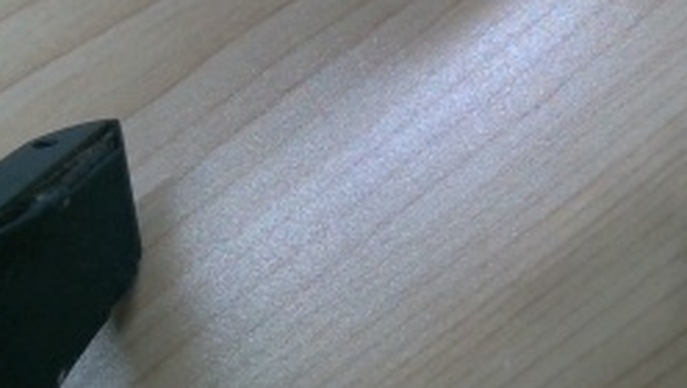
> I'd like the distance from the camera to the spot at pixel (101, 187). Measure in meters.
The depth is 0.081 m.
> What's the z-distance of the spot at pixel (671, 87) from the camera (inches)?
I'd say 4.2 in.
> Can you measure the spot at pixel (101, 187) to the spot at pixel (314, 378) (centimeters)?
Estimated: 4.3 cm.
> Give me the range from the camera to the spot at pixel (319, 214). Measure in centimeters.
It's about 10.4 cm away.
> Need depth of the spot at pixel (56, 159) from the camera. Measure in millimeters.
Looks like 76 mm.
